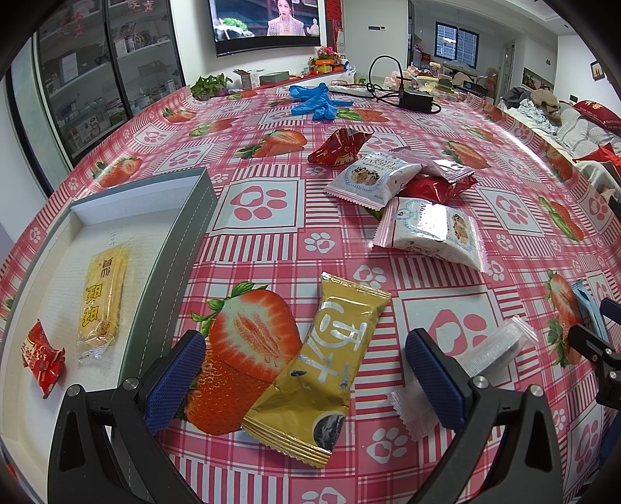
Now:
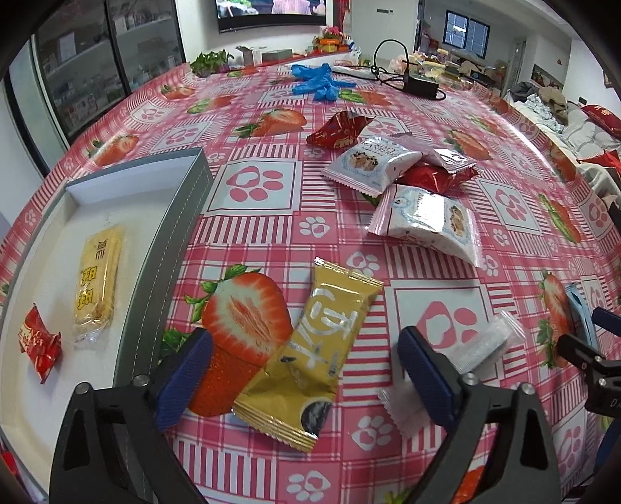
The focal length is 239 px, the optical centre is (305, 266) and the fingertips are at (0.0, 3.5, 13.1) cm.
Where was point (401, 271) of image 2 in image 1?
[408, 281]
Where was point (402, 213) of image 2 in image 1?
[405, 224]
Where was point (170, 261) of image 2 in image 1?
[175, 279]
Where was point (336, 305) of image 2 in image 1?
[345, 317]
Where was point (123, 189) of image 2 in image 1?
[127, 210]
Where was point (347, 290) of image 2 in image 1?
[355, 303]
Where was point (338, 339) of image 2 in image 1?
[348, 351]
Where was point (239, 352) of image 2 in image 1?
[248, 369]
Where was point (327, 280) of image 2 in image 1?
[335, 293]
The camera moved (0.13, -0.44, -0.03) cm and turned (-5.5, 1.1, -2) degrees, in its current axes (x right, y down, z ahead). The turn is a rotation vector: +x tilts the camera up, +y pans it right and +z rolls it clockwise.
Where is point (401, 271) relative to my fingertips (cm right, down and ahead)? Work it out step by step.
Same point in image 1: (408, 281)
Lens distortion: too large to triangulate
Depth ≈ 13.6 cm
Right of the camera ≈ 5.8 cm
Down from the camera ≈ 0.3 cm
Offset = (right, down, depth) − fingertips = (5.8, 0.3, 13.6) − (0.0, 3.5, 13.1) = (5.8, -3.2, 0.5) cm
Is that point where the fingertips would close? no
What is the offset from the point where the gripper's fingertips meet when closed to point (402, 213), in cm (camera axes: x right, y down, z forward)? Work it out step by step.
Same point in image 1: (405, 224)
Lens distortion: small
Without the rotation = (405, 224) rotated by (5.5, -1.1, 2) degrees = (404, 204)
Disparity in y = 204 − 213 = -9 px, too small to triangulate
Depth ≈ 13.8 cm
Right of the camera ≈ 6.1 cm
Down from the camera ≈ -3.3 cm
Offset = (right, down, depth) − fingertips = (6.1, -3.3, 13.8) − (0.0, 3.5, 13.1) = (6.1, -6.8, 0.7) cm
Is that point where the fingertips would close? no
